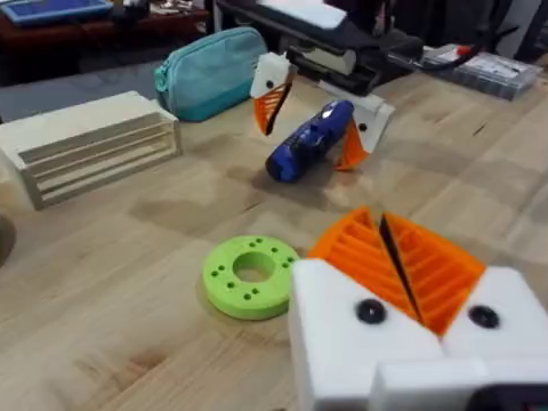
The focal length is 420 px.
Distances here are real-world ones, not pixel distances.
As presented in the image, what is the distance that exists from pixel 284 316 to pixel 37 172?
1.010 ft

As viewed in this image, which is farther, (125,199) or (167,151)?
(167,151)

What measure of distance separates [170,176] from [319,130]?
0.195 metres

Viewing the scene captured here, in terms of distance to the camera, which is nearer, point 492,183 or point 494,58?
point 492,183

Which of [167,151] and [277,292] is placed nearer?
[277,292]

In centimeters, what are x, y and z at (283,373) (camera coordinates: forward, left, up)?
(30.9, -0.7, -12.6)

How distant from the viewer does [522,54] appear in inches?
62.76

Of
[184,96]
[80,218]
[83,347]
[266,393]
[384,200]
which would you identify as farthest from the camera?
[184,96]

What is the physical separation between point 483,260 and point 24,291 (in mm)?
429

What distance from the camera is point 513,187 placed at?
0.520 m

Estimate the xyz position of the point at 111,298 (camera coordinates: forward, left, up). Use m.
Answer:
(0.359, 0.139, -0.080)

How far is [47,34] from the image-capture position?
1.253 metres

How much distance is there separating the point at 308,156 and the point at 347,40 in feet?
0.500

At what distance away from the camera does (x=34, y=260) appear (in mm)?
391

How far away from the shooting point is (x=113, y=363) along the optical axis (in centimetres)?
31.0

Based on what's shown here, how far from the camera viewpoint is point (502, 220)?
0.466 meters

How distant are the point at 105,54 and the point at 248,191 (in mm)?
1187

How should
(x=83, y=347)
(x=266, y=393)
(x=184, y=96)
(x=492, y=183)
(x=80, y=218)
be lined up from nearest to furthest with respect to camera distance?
1. (x=266, y=393)
2. (x=83, y=347)
3. (x=80, y=218)
4. (x=492, y=183)
5. (x=184, y=96)

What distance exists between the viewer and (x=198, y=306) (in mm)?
355

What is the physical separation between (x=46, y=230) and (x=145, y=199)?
102mm

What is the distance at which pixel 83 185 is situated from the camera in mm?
474

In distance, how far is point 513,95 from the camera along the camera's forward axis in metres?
0.742

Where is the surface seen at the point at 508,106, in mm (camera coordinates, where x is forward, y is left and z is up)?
(724, -414, 174)
